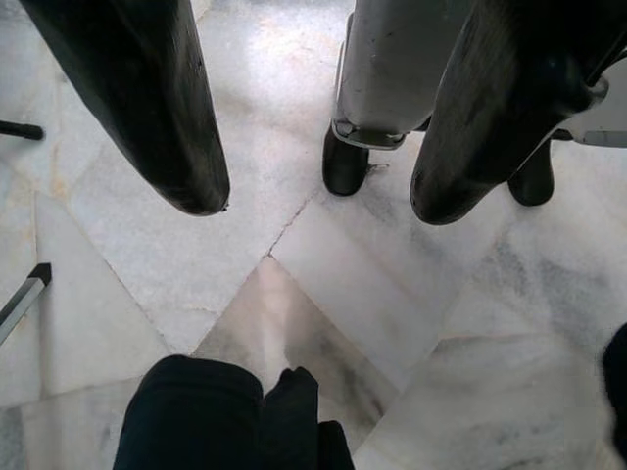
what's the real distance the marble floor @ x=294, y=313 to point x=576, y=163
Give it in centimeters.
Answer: About 50.1 cm, straight-line.
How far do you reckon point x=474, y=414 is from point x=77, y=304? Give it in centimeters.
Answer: I get 65.3 cm.
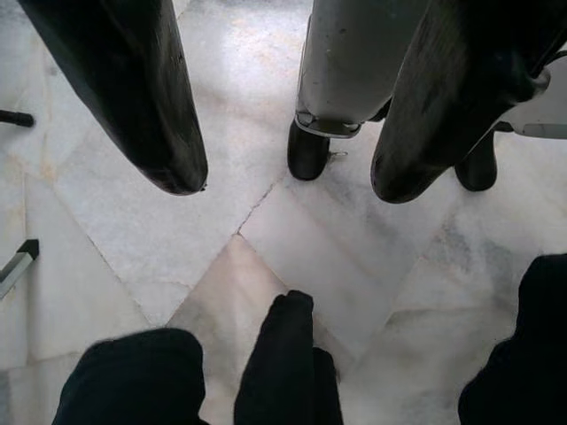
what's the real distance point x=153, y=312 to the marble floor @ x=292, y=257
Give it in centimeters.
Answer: About 26.1 cm, straight-line.
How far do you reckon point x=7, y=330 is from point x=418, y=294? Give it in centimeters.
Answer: I get 72.2 cm.
